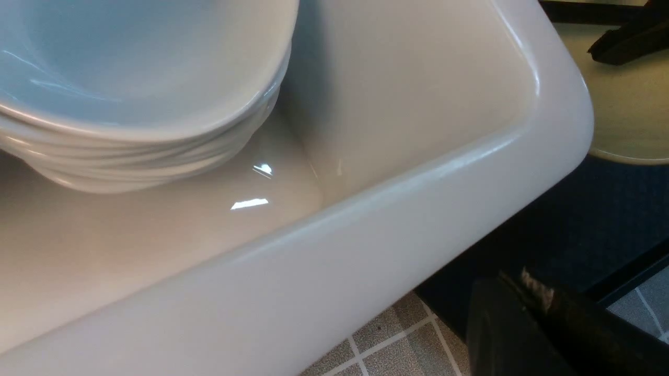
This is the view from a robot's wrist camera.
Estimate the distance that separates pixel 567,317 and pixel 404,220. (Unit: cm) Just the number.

3.9

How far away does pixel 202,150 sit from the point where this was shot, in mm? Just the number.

194

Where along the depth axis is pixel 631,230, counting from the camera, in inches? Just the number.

12.8

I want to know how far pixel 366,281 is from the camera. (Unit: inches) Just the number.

4.0

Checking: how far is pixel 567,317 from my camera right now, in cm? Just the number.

9.5

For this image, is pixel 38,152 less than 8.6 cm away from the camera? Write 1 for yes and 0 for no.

0

